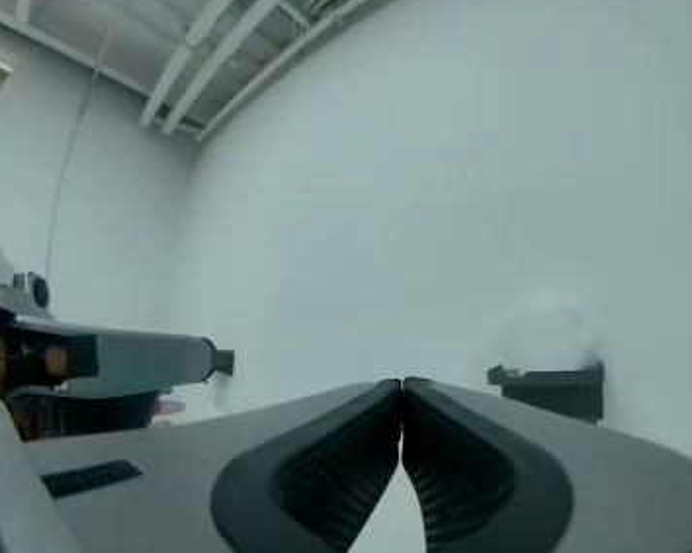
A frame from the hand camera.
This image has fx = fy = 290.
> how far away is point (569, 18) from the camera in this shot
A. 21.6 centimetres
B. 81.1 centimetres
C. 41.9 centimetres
C.
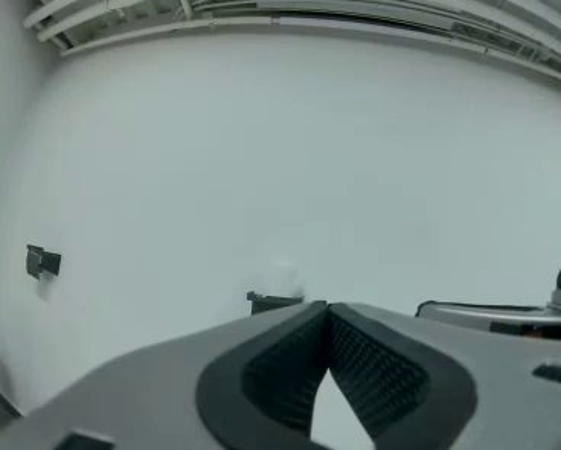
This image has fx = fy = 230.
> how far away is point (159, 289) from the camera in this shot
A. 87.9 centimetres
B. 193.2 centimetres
A.
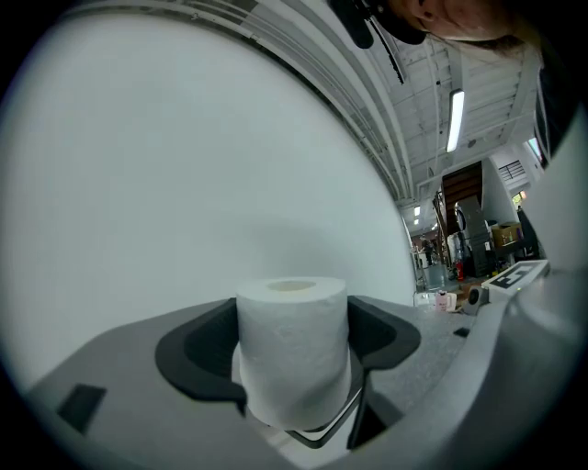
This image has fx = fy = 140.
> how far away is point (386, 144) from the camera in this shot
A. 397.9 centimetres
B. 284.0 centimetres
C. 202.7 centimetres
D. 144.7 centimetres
D.
